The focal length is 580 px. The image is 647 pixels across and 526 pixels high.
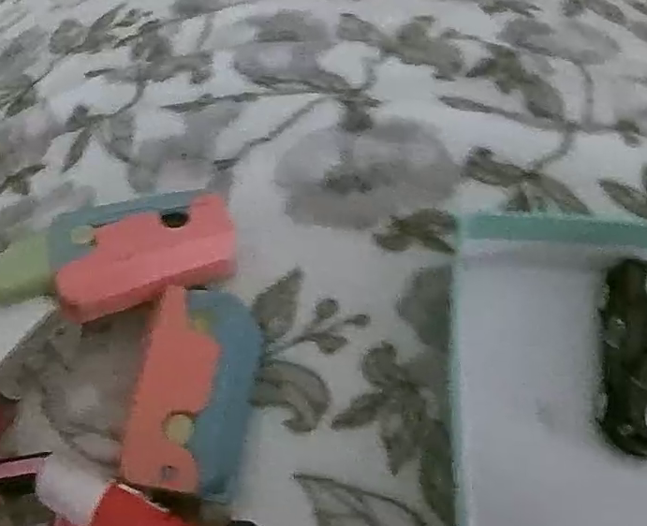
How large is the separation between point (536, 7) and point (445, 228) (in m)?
0.188

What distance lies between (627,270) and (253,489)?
0.489 feet

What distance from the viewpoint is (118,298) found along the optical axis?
19.6 cm

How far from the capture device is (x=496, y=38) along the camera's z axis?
29.6 cm

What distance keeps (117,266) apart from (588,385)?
0.562 feet

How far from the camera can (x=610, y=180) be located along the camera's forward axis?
0.232m

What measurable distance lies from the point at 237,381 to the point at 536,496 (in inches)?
4.10

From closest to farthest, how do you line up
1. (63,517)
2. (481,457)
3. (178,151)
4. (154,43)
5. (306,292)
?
(63,517) → (481,457) → (306,292) → (178,151) → (154,43)

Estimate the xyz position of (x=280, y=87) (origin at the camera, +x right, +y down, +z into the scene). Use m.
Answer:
(-0.025, -0.087, 0.279)

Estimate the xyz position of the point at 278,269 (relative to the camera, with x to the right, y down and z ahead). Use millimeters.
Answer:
(-17, 2, 224)

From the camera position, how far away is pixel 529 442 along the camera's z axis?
0.569ft

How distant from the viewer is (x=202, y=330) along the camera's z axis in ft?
0.626

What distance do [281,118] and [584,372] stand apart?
0.551ft

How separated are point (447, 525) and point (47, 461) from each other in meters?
0.129

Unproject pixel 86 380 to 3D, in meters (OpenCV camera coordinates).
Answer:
(-0.093, 0.040, 0.207)

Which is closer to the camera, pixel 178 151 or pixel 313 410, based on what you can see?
pixel 313 410

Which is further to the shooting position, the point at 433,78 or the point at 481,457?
the point at 433,78

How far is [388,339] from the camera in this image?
0.666 feet

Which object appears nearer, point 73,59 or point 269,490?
point 269,490

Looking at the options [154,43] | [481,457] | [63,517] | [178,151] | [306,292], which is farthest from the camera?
[154,43]

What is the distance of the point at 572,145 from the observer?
24.1 cm

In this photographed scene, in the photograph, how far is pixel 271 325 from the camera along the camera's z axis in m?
0.211

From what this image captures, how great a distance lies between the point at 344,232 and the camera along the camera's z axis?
23.0cm
